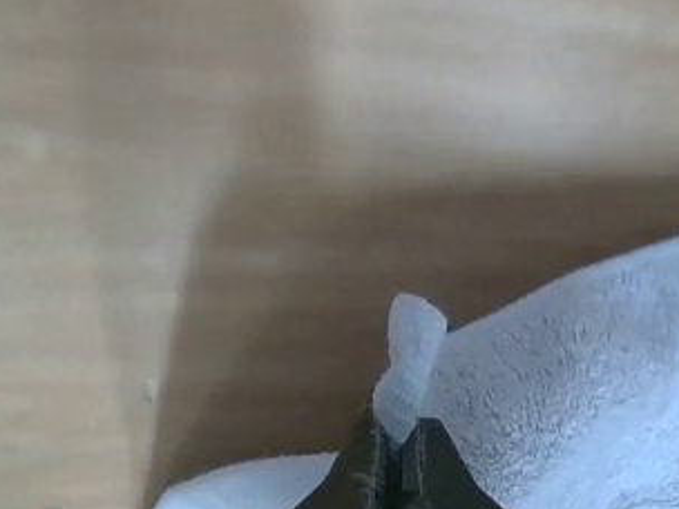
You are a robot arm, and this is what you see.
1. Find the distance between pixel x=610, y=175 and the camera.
23.8 cm
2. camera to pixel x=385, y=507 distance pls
9.6 cm
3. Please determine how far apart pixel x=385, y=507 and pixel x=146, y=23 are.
14.1 cm
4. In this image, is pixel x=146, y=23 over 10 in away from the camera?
No
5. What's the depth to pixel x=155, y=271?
22.8 cm
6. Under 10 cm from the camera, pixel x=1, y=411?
No
